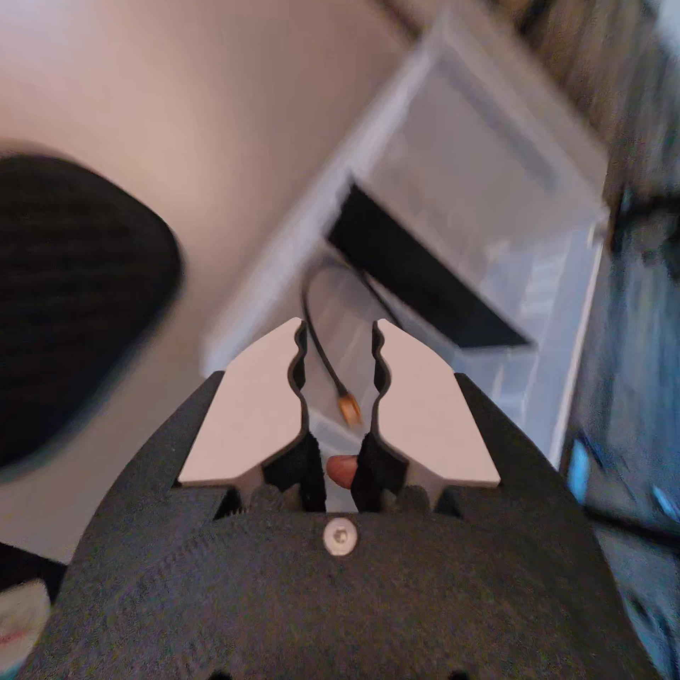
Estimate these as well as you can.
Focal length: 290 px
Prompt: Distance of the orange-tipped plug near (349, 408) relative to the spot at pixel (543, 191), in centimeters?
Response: about 26.7 cm

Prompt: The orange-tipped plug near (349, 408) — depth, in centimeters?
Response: about 24.0 cm

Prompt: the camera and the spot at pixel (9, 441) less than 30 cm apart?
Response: yep

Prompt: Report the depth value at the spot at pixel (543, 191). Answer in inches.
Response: about 10.4 in

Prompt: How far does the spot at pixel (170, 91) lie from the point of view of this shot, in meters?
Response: about 0.225 m

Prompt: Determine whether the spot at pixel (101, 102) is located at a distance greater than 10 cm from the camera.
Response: yep

